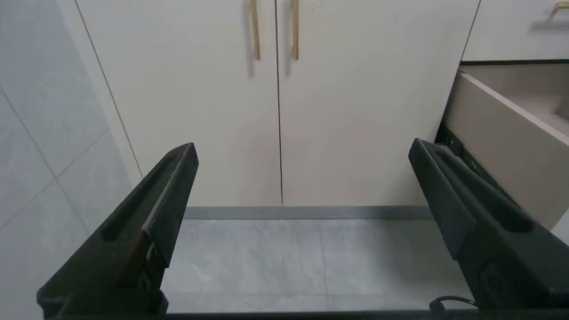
Given 39 centimeters, is the cabinet doors at pixel x=266, y=106 nearer the camera than that? Answer: No
From the camera, how far is pixel x=8, y=173? Answer: 48.4 centimeters
So how far away from us is pixel x=92, y=119 in this picture? Answer: 67.9 centimeters
Depth of pixel x=534, y=83 from the viewer? Answer: 66.9 centimeters
Out of pixel x=284, y=140 and pixel x=352, y=50, which one is the farther away? Answer: Pixel x=284, y=140
Compared with pixel x=33, y=177, is pixel x=186, y=236 closer to the camera? Answer: No
What is the Euclidean distance between pixel x=186, y=236 and the cabinet doors at pixel x=266, y=106? Answer: 54.6 centimeters
